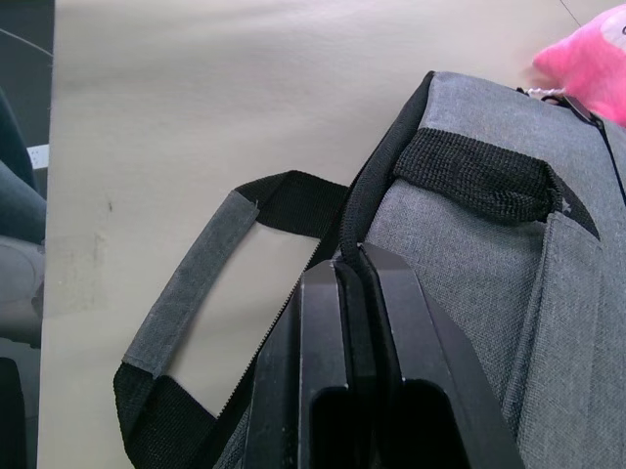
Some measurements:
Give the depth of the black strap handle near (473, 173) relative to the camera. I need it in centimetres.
Looks like 12.9 centimetres.
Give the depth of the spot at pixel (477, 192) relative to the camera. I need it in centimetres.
Looks like 12.5 centimetres.
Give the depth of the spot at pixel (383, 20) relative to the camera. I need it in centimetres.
Looks like 29.2 centimetres.
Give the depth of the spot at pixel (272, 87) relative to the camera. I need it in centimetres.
Looks like 25.1 centimetres.
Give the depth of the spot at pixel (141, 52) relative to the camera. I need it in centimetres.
Looks like 25.9 centimetres.
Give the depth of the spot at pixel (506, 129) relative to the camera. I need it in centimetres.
Looks like 16.3 centimetres.
